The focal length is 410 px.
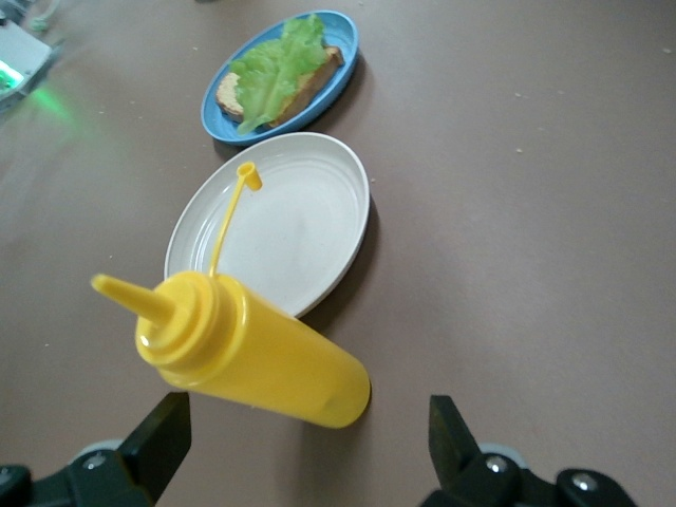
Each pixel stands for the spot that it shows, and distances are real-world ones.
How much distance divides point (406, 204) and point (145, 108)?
0.48 m

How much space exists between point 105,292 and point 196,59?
578mm

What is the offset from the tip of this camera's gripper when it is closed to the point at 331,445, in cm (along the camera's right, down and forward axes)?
(0.5, 6.0, 9.4)

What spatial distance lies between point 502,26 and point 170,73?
19.24 inches

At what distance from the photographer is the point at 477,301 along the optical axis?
0.854 ft

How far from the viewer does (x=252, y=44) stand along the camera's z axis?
514 millimetres

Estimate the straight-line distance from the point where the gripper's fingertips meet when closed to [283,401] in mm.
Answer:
41

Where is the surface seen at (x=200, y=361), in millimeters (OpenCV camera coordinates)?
(-52, 39, 151)

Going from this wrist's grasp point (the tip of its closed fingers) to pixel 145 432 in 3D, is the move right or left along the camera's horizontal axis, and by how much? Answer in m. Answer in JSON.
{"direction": "left", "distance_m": 0.047}

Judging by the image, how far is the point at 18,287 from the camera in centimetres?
52.0

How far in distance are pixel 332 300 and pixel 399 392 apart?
86 mm

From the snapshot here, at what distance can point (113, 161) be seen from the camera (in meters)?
0.57

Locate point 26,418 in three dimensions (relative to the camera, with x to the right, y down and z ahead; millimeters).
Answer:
(-305, 159, 395)

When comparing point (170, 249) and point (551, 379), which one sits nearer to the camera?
point (551, 379)

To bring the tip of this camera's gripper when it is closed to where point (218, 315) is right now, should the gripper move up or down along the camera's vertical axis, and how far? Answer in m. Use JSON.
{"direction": "up", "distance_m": 0.037}

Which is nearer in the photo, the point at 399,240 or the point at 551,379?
the point at 551,379

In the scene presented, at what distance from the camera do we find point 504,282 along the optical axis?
25.8cm

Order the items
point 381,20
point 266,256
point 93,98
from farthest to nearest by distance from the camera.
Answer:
1. point 93,98
2. point 381,20
3. point 266,256

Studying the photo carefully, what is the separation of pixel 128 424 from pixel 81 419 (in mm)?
61

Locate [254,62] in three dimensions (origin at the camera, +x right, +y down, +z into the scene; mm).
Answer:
(-93, -208, 438)

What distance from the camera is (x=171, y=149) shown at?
51.5cm

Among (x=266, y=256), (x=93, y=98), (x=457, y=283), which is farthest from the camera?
(x=93, y=98)

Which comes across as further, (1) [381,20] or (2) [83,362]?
(1) [381,20]

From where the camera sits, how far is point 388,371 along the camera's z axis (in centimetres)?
26.4

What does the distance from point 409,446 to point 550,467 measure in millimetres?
74

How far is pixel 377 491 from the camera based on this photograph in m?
0.23

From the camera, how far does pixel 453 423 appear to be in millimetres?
125
